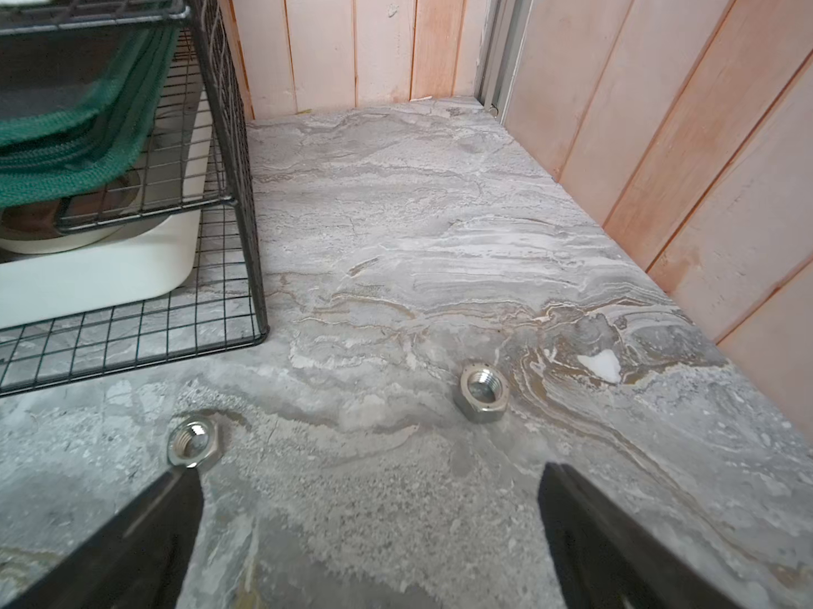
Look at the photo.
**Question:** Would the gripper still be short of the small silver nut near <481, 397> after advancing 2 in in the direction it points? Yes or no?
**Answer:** Yes

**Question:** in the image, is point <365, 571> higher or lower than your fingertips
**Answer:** Lower

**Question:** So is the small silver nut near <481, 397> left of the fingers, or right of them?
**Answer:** Right

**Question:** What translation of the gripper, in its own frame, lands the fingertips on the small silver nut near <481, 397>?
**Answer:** Right 2.1 in, then down 2.0 in, then forward 3.2 in

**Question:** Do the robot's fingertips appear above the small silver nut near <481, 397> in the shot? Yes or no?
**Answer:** No

